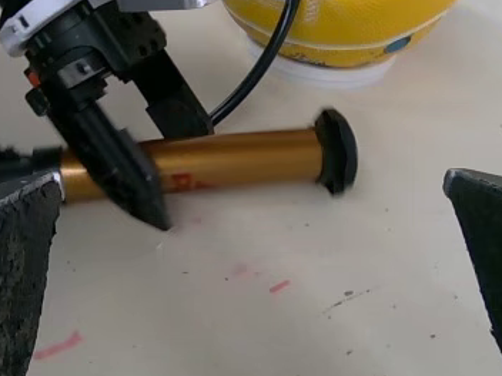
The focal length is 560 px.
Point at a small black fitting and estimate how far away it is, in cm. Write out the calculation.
Position in the image: (333, 128)
Opposite edges: (333, 109), (340, 193)
Size in pixels = √((340 − 333)² + (193 − 109)²) = 84 px
True size ≈ 4.4 cm
Depth = focal length × true size / size in pixels = 560 × 4.4 / 84 = 29.3 cm
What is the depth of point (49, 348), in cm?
22.5
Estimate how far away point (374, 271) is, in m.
0.264
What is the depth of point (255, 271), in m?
0.260
